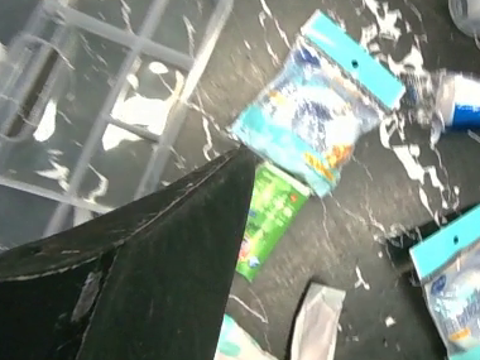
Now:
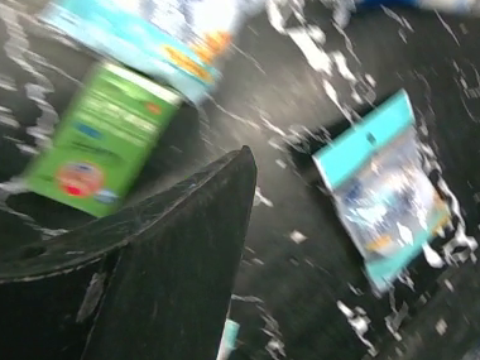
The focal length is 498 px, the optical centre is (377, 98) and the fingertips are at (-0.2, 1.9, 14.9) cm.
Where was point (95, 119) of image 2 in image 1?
[254, 202]
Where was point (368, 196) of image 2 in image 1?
[452, 290]
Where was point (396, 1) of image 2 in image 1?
[479, 127]
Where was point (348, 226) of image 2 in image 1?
[434, 315]
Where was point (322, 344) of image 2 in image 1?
out of view
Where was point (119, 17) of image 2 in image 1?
[277, 130]
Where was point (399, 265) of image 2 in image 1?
out of view
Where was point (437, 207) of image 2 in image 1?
out of view
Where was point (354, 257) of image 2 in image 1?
[437, 348]
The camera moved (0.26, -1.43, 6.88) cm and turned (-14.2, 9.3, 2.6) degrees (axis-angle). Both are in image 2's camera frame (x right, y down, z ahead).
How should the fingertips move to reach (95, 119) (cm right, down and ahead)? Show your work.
Match in image 1: (254, 202)
Lens distortion: small
Without the rotation = (254, 202) rotated by (14.2, -9.3, -2.6) degrees = (170, 87)
Shift in x = 170 - 95 = 75 px
Pixels from centre = 170 - 377 = -207 px
Depth = (focal length * move right - pixels from centre * move ahead) / shift = (498 * 0.26 - (-207) * 6.88) / 75 = (129.48 - (-1424.16)) / 75 = 1553.64 / 75 = 20.7 cm
Right of the camera: about -11.9 cm
Down from the camera: about 0.9 cm
From the fingertips = (right, down, depth) - fingertips = (-11.9, 0.9, 20.7) - (-0.2, 1.9, 14.9) = (-11.7, -1.0, 5.8) cm
Would closing now pinch that exact spot? no
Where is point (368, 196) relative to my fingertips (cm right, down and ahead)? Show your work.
Match in image 1: (452, 290)
Lens distortion: small
Without the rotation = (452, 290) rotated by (14.2, -9.3, -2.6) degrees = (374, 155)
Shift in y = 155 - 196 = -41 px
Pixels from centre = 155 - 98 = 57 px
Depth = (focal length * move down - pixels from centre * move ahead) / shift = (498 * (-1.43) - 57 * 6.88) / (-41) = (-712.14 - 392.16) / (-41) = -1104.3 / (-41) = 26.9 cm
Right of the camera = (x - centre x) * depth / focal length = (368 - 377) * 26.9 / 498 = -0.5 cm
Down from the camera = (y - centre y) * depth / focal length = (196 - 98) * 26.9 / 498 = 5.3 cm
From the fingertips = (right, down, depth) - fingertips = (-0.5, 5.3, 26.9) - (-0.2, 1.9, 14.9) = (-0.3, 3.4, 12.0) cm
Would closing now pinch that exact spot? no
